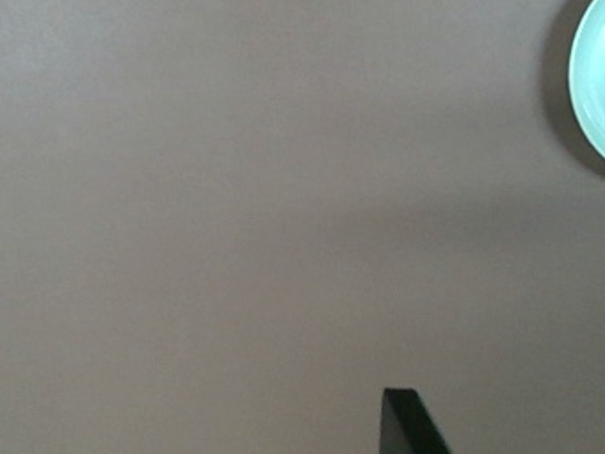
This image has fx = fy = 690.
Relative to the camera, the spot at <9, 262> sits at a depth of 60.2 centimeters.
The spot at <483, 324> is at a depth of 65.7 centimeters.
The z-distance from the camera to the spot at <417, 32> is 58.6 centimeters.
The z-distance from the camera to the spot at <56, 120> is 57.4 centimeters.
